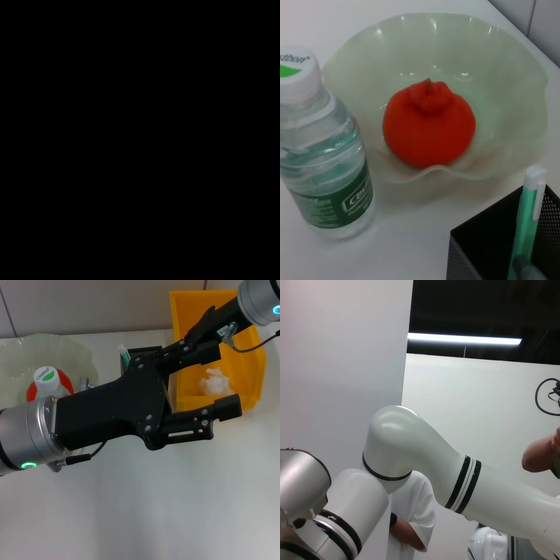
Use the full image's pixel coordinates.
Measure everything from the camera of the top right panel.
Width of the orange located at [429, 131] greater than 14 centimeters? Return a boolean.

False

Checking: how far is the orange located at [429, 131] from my camera right now? Tell me briefly.

Looks like 37 centimeters.

Give me the range from the camera to the bottle located at [313, 148]. Answer in a sentence.

The camera is 26 centimeters from the bottle located at [313, 148].

Give the depth of the pale green fruit plate located at [516, 73] relative to the camera. Tell me briefly.

Approximately 44 centimeters.

